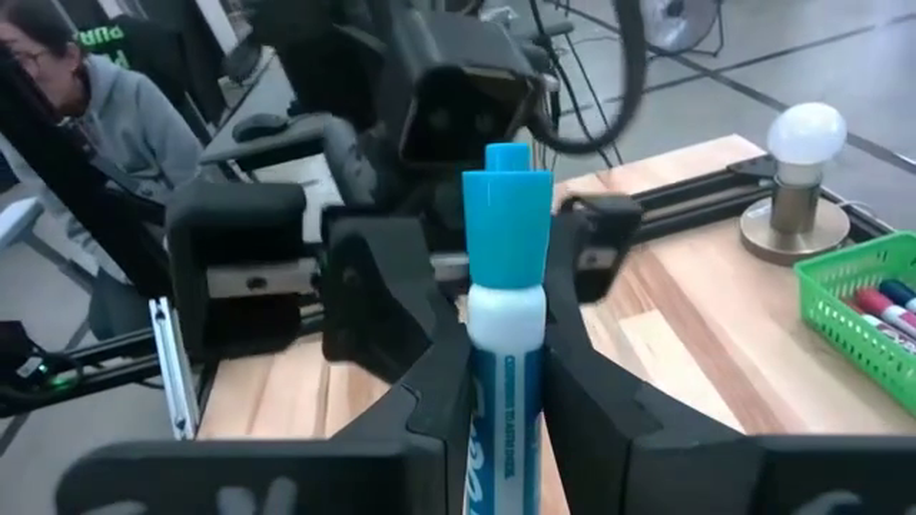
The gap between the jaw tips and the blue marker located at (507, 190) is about 1.5 inches.
